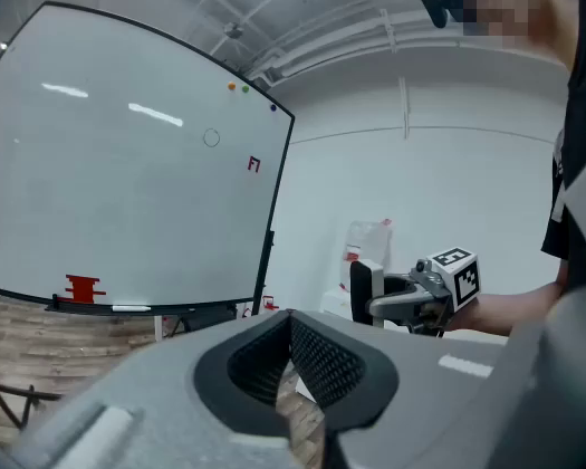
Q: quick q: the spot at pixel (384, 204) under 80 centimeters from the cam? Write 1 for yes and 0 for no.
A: 0
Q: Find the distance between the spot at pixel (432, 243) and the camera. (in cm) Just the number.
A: 91.0
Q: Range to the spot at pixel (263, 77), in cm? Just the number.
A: 157.4
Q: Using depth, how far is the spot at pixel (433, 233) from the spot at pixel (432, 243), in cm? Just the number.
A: 6.6
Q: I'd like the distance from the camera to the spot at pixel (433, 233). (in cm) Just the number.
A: 91.3
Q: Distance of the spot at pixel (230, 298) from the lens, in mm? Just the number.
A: 646
